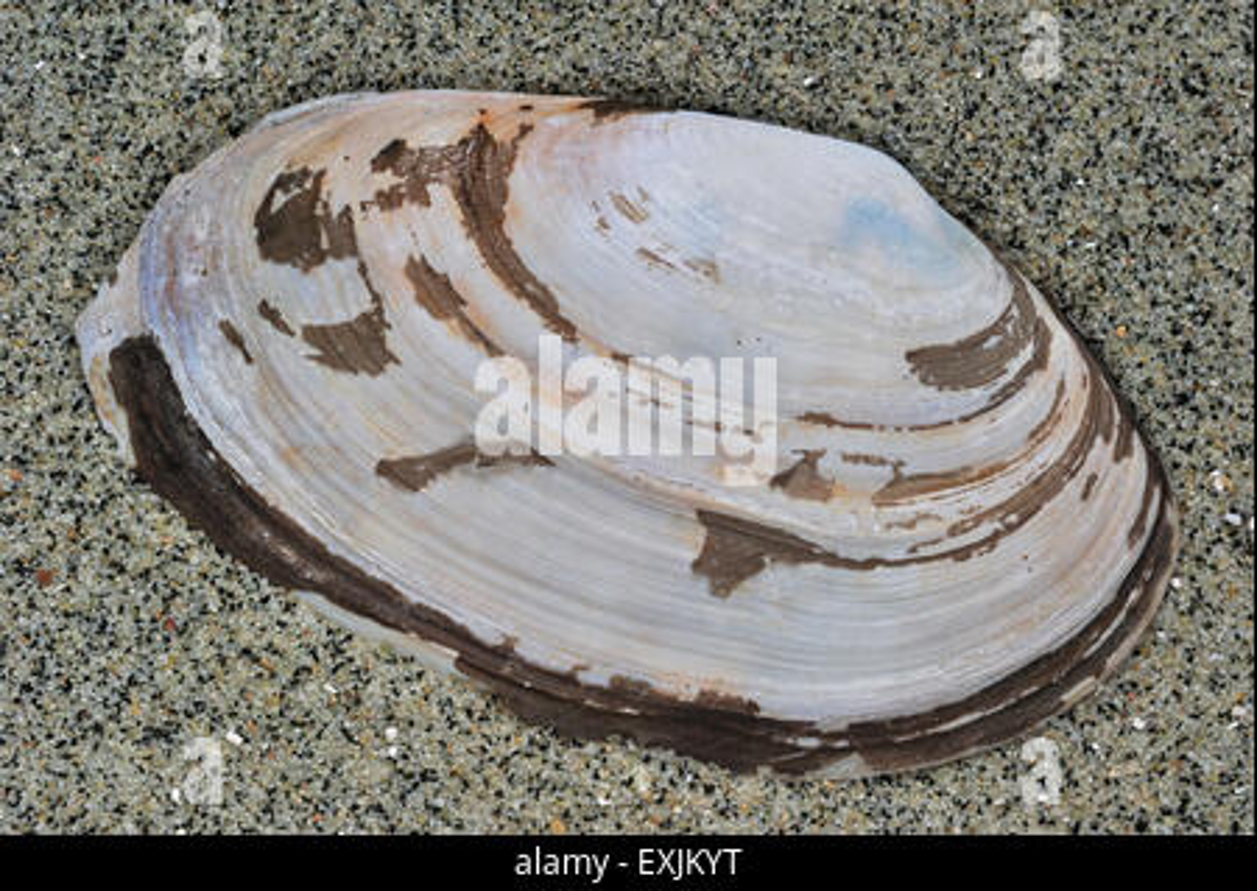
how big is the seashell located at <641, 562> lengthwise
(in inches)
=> approximately 3.6 inches
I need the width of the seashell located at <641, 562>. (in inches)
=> approximately 2.1 inches
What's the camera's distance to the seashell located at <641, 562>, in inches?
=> approximately 6.0 inches
